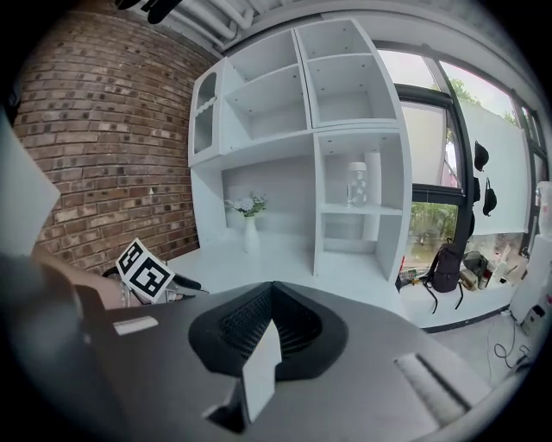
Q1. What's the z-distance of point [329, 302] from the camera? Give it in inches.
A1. 2.8in

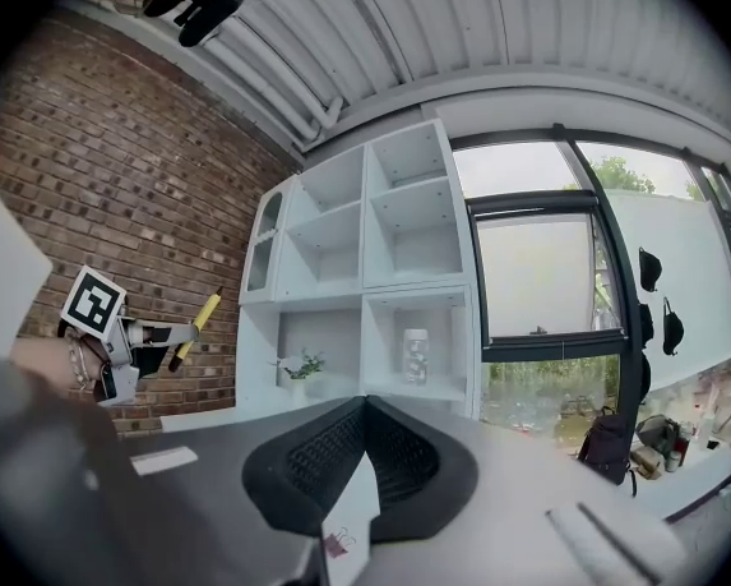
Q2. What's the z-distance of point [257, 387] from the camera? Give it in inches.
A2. 33.9in

